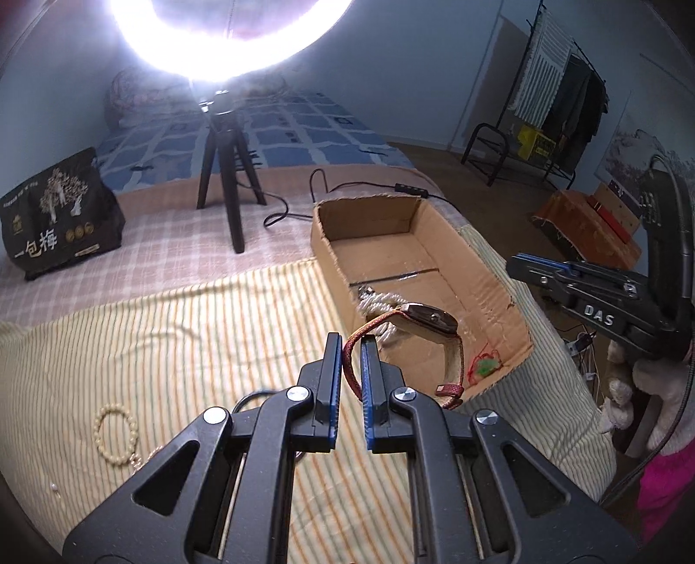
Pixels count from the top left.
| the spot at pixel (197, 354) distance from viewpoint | 218 millimeters |
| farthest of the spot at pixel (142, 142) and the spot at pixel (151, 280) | the spot at pixel (142, 142) |
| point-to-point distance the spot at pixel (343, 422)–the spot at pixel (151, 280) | 267 millimeters |
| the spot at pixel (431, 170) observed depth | 1522 millimeters |
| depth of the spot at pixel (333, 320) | 275 millimeters |
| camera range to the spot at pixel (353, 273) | 319 millimeters |
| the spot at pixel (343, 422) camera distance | 206 millimeters |
